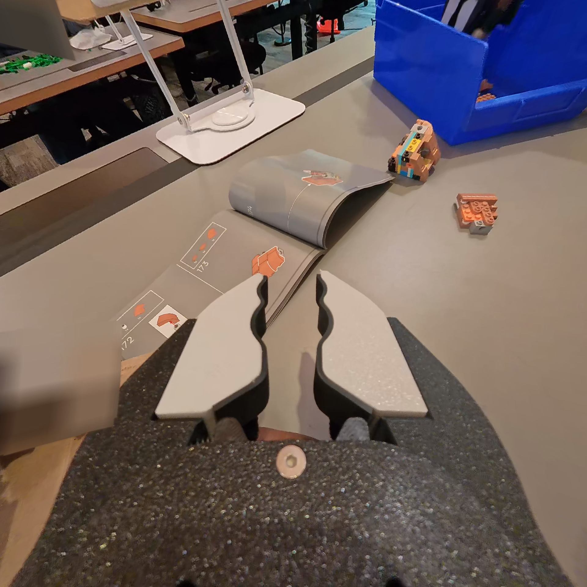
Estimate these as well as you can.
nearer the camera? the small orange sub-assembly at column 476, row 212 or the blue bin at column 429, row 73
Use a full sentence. Between the small orange sub-assembly at column 476, row 212 and the blue bin at column 429, row 73, the lens is nearest to the small orange sub-assembly.
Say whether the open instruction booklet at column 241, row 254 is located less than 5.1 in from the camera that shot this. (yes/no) no
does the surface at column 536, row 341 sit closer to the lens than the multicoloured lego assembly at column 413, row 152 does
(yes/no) yes
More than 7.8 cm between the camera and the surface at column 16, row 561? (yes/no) yes
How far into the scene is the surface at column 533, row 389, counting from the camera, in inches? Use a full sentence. From the lens, the surface at column 533, row 389 is about 6.8 in away.
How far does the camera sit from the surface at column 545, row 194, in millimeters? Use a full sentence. In this image, the depth of the surface at column 545, row 194 is roughly 271 mm.
